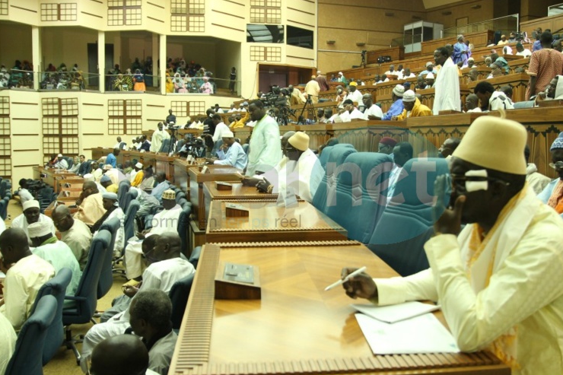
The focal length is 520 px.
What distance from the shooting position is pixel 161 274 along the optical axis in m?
3.39

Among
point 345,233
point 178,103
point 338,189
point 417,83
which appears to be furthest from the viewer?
point 178,103

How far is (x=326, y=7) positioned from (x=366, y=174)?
69.7ft

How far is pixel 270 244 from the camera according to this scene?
2493 mm

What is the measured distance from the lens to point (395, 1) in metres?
24.4

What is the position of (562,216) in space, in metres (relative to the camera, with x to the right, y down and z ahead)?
(1.55, 0.16, 2.88)

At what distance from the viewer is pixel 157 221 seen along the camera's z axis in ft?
19.7

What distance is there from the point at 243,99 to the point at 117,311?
1626cm

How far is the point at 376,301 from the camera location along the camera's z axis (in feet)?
5.65

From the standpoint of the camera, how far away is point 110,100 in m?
19.5

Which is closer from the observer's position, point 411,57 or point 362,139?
point 362,139

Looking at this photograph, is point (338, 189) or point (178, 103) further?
point (178, 103)

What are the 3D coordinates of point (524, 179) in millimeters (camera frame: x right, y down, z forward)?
(738, -23, 1583)

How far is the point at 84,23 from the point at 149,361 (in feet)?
61.7

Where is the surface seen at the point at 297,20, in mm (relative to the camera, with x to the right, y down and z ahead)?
(701, -7135, 22345)

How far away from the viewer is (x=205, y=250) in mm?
2331

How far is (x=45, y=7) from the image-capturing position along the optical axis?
18.8 m

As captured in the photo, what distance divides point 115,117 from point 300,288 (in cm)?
1888

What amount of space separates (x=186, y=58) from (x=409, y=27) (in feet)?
33.0

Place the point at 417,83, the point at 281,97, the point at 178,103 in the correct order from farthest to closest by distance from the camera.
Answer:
the point at 178,103
the point at 417,83
the point at 281,97

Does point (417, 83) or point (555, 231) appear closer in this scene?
point (555, 231)

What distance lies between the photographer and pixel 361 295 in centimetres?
172

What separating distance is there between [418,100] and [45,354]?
21.0 ft
